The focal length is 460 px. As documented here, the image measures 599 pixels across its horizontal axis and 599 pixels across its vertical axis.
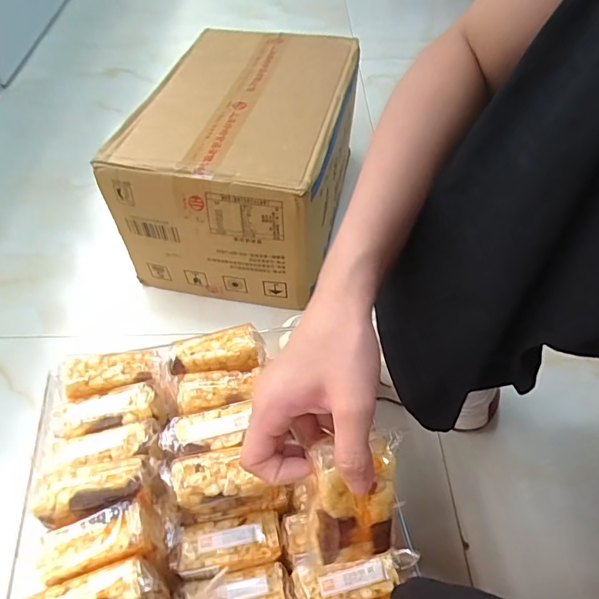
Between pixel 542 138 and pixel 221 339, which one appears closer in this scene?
pixel 542 138

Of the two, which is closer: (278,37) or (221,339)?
(221,339)

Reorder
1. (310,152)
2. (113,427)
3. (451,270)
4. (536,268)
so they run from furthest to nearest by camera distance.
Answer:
(310,152) → (113,427) → (451,270) → (536,268)

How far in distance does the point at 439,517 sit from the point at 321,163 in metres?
0.40

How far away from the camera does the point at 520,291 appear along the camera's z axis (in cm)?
25.9

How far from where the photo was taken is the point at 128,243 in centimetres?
60.5

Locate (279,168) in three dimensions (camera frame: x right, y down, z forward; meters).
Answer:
(-0.022, -0.143, 0.505)

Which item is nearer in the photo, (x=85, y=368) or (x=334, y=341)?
(x=334, y=341)

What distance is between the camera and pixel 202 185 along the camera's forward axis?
504mm

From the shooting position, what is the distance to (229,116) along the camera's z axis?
0.58m

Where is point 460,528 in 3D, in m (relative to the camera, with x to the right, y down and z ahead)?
(0.163, 0.231, 0.465)

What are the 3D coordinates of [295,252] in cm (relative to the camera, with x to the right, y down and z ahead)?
(-0.5, -5.6, 54.8)

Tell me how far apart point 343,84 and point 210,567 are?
58.1 cm

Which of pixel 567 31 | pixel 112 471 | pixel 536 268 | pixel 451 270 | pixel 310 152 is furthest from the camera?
pixel 310 152

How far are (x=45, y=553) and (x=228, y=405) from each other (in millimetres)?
158

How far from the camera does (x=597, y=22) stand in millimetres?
197

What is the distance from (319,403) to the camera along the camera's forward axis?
25.6 centimetres

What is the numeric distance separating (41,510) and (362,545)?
0.731 feet

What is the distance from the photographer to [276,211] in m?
0.50

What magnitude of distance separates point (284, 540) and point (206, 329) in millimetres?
327

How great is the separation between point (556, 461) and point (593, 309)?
0.34 meters

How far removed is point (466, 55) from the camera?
30.6 centimetres

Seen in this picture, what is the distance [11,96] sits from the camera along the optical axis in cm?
103.1
